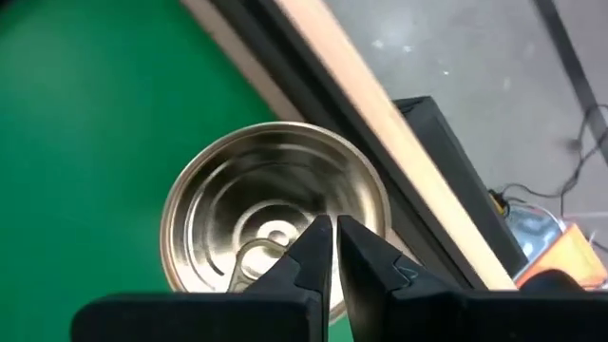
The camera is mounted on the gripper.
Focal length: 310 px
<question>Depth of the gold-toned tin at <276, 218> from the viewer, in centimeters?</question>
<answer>about 11.7cm</answer>
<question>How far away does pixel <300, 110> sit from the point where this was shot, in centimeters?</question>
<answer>about 14.4cm</answer>
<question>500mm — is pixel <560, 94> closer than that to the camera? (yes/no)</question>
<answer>no</answer>
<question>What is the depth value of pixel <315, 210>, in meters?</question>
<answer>about 0.118m</answer>
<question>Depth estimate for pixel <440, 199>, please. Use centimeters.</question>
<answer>about 16.7cm</answer>
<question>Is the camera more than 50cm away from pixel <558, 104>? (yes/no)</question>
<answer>yes</answer>
